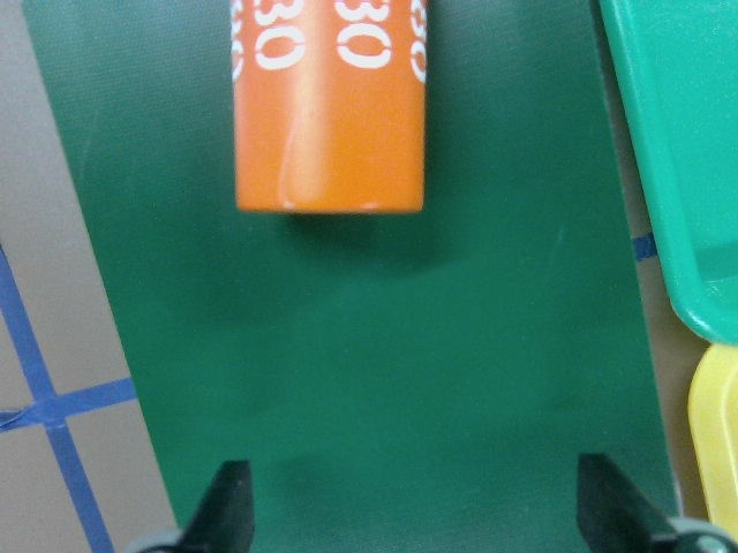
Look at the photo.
Which vertical edge of the frame is not the closest one to the green tray near 675,52, left or right?
left
Sorting the image centre and the green tray near 675,52 by x ascending, which comes first, the object or the centre?
the centre
